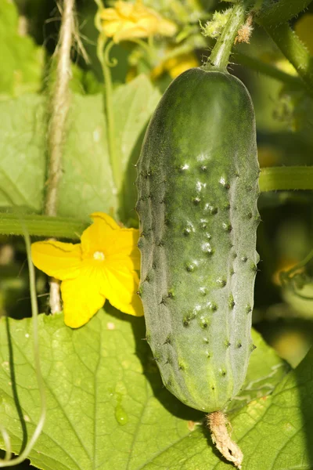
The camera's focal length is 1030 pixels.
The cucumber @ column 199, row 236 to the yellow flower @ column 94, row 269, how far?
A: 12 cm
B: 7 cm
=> B
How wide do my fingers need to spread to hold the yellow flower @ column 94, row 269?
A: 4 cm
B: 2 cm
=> A
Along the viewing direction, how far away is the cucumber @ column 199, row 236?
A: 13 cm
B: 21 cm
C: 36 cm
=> C
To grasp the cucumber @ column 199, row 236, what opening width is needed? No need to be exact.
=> 4 cm
